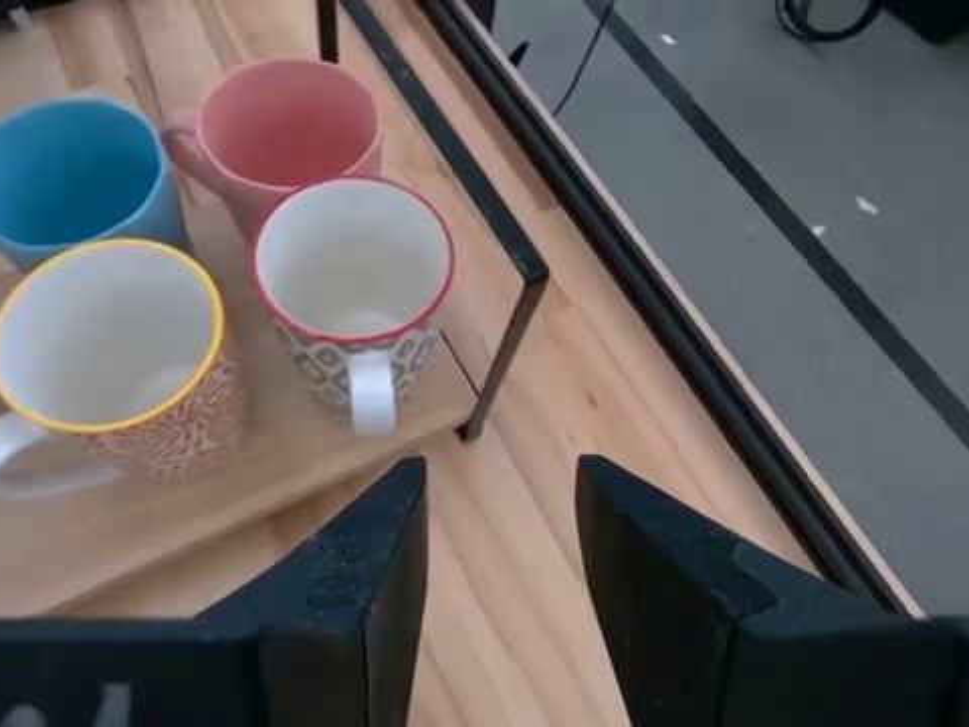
Between the patterned white mug at [356, 259] and the pink mug at [283, 124], the one farther from the gripper's fingertips is the pink mug.
In the image, the sideways direction away from the handle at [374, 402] for the gripper is right.
Toward the pink mug at [283, 124], the handle must move in the image in this vertical direction: up.
